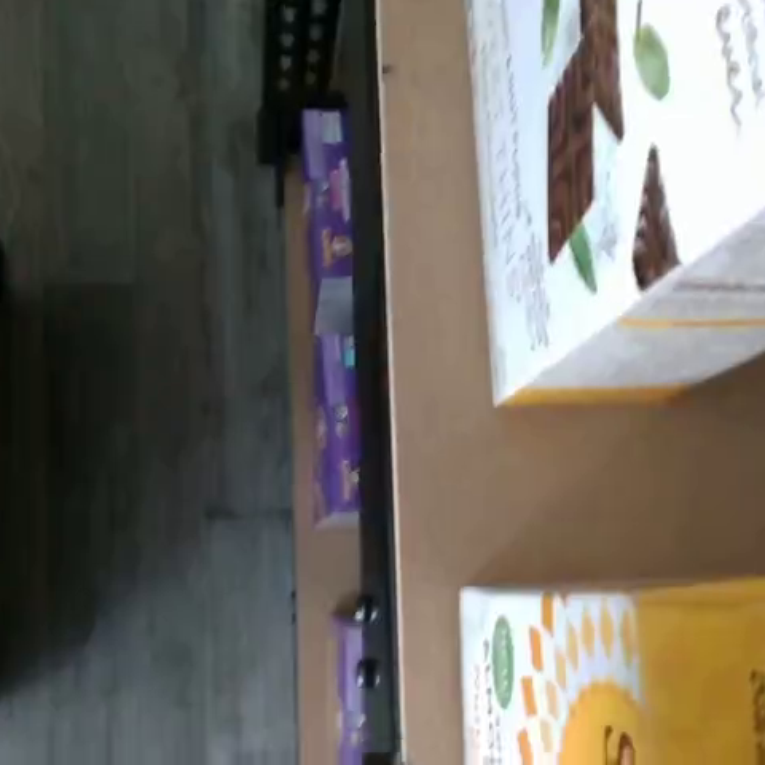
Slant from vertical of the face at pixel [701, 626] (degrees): 81
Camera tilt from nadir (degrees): 15
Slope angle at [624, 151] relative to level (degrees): 90
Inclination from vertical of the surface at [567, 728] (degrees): 1
